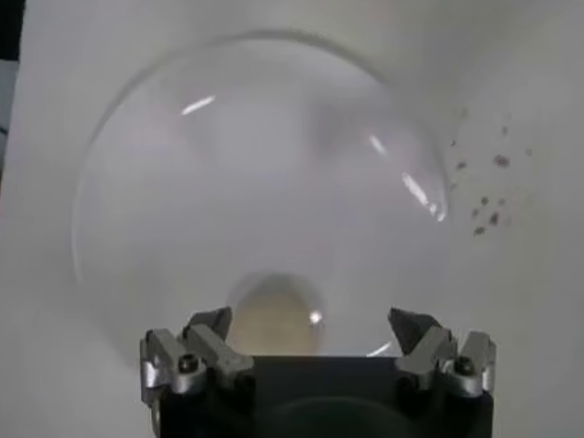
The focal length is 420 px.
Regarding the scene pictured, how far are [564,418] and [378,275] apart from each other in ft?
0.772

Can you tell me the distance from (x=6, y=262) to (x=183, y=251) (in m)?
0.148

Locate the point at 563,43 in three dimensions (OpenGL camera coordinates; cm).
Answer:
(26.4, 17.0, -40.9)

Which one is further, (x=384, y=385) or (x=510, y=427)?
(x=510, y=427)

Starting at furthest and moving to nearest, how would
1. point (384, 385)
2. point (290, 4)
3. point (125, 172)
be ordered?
point (290, 4), point (125, 172), point (384, 385)

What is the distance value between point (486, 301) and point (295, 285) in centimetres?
18.4

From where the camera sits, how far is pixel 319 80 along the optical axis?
0.368 m

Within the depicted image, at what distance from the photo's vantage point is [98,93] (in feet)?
1.199

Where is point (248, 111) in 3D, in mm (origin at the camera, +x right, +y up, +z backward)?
(-38, 94, -370)

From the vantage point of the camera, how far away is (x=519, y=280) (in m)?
0.402

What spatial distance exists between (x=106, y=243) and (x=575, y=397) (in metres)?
0.463

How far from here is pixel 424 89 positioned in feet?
1.297

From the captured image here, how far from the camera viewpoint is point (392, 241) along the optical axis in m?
0.386

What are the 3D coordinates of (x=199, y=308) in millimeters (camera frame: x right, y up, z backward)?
(-81, -79, -369)

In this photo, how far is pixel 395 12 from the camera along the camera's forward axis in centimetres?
39.3

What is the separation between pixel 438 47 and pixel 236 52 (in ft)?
0.627

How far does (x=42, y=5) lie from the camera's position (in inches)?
14.25

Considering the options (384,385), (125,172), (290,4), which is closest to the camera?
(384,385)

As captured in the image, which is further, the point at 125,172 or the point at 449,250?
the point at 449,250

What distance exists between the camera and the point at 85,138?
14.32 inches

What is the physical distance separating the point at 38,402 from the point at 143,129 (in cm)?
24.9

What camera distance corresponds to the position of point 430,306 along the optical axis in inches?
15.28
